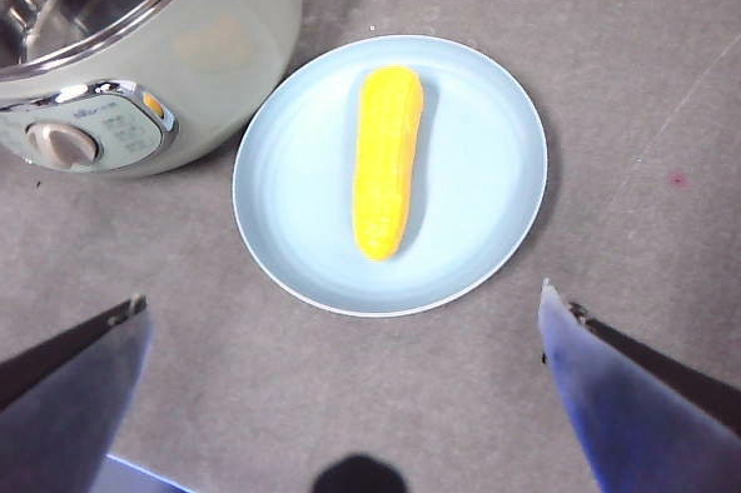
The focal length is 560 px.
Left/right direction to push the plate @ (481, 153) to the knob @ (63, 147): left.
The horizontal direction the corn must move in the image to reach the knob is left.
